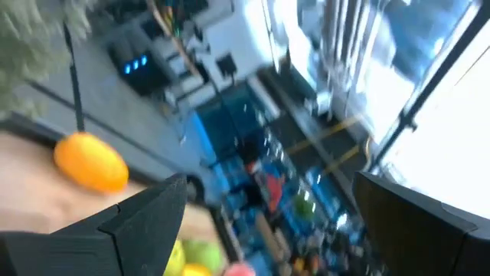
What is the separation between the fingertips and the green apple at (203, 252)? Reply in plain English.
=> Roughly 445 mm.
